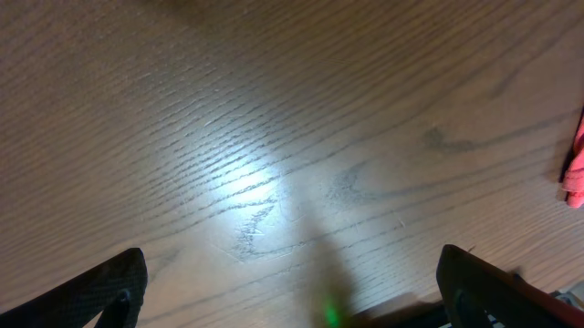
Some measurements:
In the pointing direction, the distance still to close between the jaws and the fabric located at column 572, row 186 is 14.5 cm.
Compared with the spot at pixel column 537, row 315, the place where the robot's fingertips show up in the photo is higher.
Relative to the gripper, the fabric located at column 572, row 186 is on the right.
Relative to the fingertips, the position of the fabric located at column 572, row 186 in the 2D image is higher.
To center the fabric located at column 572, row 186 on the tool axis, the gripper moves 23.6 cm right and 4.9 cm down.
